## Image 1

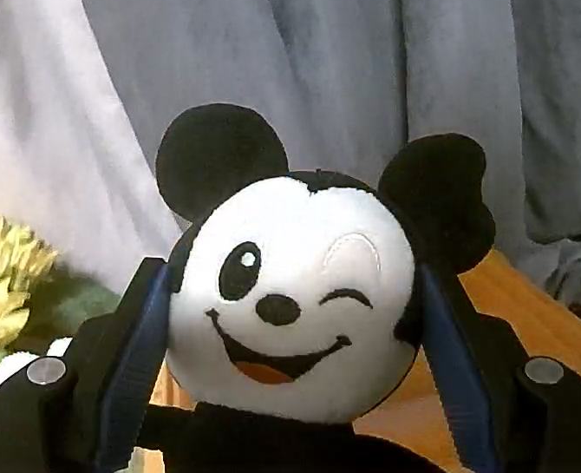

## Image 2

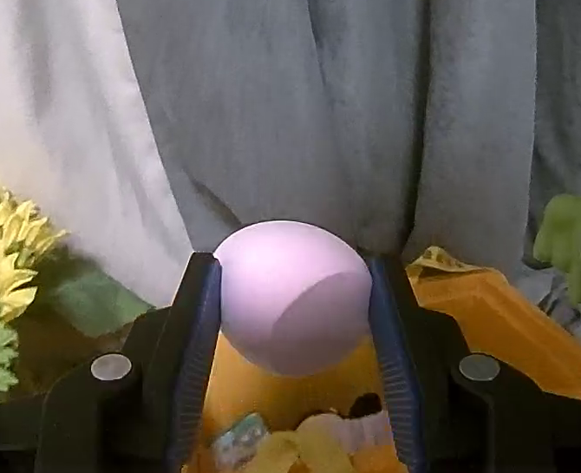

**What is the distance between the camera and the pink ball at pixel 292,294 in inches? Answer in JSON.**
{"value_in": 4.5}

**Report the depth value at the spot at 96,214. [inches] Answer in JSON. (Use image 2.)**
{"value_in": 16.7}

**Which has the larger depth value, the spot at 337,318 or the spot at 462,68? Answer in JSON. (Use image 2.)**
{"value": "spot at 462,68"}

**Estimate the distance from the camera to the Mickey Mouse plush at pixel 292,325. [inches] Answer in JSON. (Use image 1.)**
{"value_in": 3.8}

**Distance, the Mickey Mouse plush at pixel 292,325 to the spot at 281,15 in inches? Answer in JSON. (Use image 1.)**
{"value_in": 12.7}

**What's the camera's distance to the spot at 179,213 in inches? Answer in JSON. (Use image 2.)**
{"value_in": 20.0}

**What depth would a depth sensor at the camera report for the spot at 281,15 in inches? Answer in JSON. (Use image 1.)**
{"value_in": 14.5}

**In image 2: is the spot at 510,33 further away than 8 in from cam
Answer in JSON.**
{"value": true}

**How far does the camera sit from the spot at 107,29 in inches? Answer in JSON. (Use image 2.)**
{"value_in": 16.3}

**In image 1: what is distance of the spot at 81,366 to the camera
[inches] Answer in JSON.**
{"value_in": 3.2}

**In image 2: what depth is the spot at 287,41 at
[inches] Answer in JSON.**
{"value_in": 13.9}

